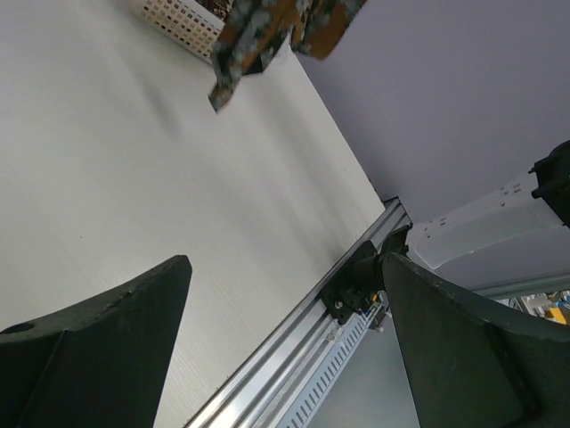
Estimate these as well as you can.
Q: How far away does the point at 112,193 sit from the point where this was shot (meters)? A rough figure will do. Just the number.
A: 0.41
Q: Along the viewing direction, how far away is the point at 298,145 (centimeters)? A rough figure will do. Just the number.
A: 68
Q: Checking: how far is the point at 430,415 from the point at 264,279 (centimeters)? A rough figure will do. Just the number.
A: 42
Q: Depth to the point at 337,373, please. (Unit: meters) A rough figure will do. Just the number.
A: 0.54
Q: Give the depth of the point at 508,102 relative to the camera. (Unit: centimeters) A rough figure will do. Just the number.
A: 66
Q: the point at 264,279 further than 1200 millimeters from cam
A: No.
